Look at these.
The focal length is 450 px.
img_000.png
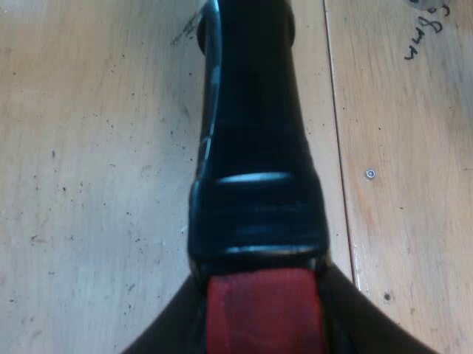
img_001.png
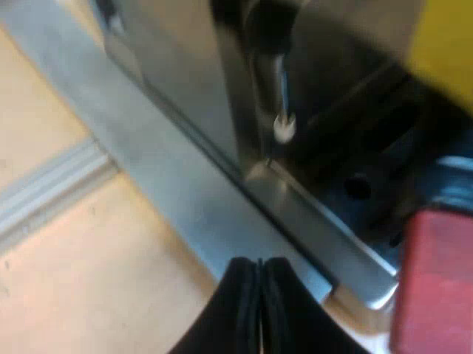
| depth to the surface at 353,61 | 301 mm |
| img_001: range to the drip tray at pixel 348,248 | 277 mm |
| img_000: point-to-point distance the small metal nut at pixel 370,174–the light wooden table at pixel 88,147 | 173 mm |
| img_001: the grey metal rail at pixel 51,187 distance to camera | 339 mm |
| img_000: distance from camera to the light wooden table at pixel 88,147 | 280 mm |
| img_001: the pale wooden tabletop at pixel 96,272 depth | 334 mm |
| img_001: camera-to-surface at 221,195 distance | 300 mm |
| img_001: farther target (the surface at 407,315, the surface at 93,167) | the surface at 93,167 |
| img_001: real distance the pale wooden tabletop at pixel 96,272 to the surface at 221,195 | 115 mm |
